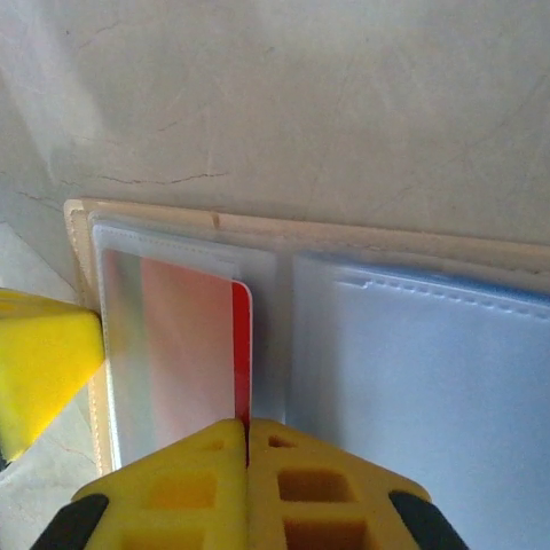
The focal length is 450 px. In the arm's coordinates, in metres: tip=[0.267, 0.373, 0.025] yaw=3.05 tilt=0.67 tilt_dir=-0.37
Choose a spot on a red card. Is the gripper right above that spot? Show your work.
Red card: at (182, 343)
Spot straight below the gripper: (274, 423)
Gap right in the image ≈ -0.026 m
Gap up in the image ≈ 0.013 m
Image right, in the arm's axes = (cos(yaw), sin(yaw)) = (cos(3.05), sin(3.05)) = (-0.996, 0.091)
Image up, in the arm's axes = (-sin(yaw), cos(yaw)) = (-0.091, -0.996)
Move = gap right × image right + gap up × image up = -0.026 × (-0.996, 0.091) + 0.013 × (-0.091, -0.996) = (0.025, -0.015) m
Target = tip + move = (0.267, 0.373) + (0.025, -0.015) = (0.292, 0.358) m
Length of the move = √(0.025² + (-0.015)²) = 0.029 m
Lined up (within 0.02 m)? 0.029 ≥ 0.02, so no
